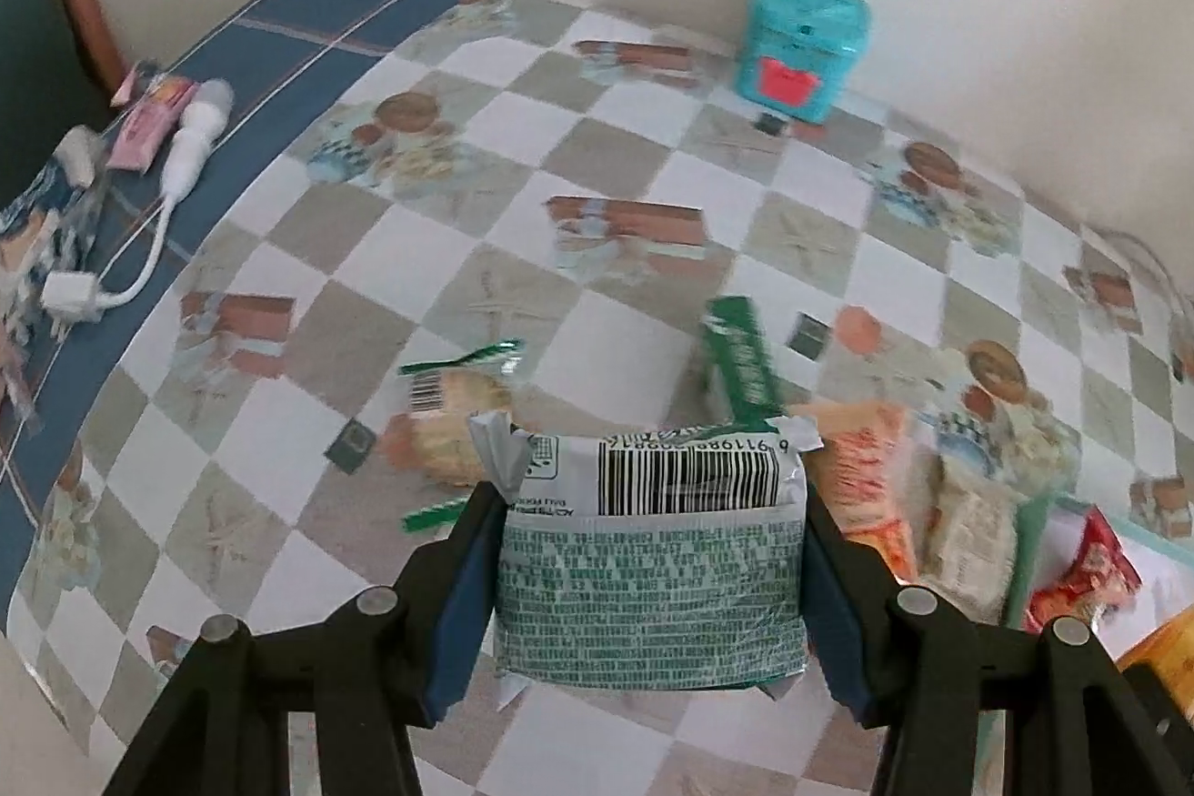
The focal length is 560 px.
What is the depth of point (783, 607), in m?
0.096
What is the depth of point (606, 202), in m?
0.321
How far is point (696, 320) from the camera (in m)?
0.291
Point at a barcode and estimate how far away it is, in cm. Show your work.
Pixel: (655, 478)
Edges: (598, 479), (779, 479)
Apparent span = 779 - 598 = 181 px
Real span ≈ 3.3 cm
Depth = focal length * real span / apparent span = 560 * 3.3 / 181 = 10.2 cm
